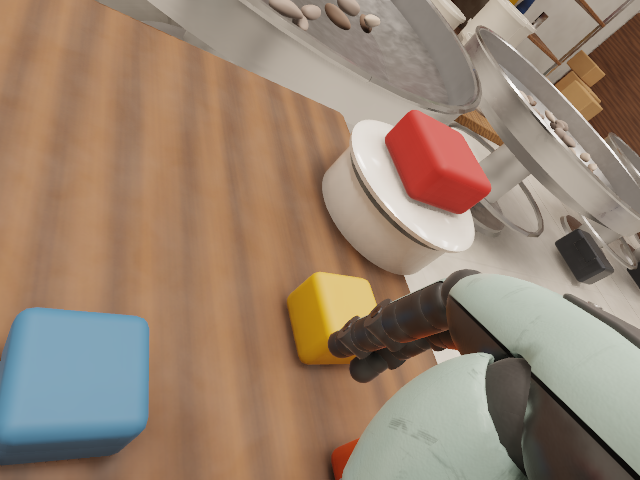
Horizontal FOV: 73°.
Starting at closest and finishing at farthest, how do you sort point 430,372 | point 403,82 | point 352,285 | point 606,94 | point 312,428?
point 430,372 < point 312,428 < point 352,285 < point 403,82 < point 606,94

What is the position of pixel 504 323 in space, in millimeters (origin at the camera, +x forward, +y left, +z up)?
(83, -35, -16)

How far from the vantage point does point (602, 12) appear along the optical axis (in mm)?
7695

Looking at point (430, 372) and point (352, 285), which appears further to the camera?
point (352, 285)

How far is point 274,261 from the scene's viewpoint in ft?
1.223

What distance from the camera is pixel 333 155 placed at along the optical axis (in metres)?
0.538

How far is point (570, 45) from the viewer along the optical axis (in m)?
8.154

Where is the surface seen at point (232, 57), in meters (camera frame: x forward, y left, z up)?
(0.904, 0.182, 0.379)

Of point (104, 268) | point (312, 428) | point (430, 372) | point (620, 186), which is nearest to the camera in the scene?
point (430, 372)

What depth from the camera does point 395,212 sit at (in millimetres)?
403

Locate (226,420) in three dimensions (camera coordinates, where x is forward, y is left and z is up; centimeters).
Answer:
(26.9, 5.8, -11.2)

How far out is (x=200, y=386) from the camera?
27.2 cm

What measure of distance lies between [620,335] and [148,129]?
1.235 feet

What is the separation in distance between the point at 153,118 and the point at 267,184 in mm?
117

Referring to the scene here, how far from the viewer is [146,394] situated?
0.206 m

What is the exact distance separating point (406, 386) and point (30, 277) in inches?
9.71

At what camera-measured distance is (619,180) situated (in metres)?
2.973

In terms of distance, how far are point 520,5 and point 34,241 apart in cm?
682.4

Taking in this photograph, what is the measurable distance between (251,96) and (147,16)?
5.981ft

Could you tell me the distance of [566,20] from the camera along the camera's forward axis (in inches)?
301.60

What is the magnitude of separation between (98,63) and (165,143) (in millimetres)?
94

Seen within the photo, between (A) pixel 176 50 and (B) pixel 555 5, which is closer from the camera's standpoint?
(A) pixel 176 50

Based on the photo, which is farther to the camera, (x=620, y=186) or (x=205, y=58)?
(x=620, y=186)
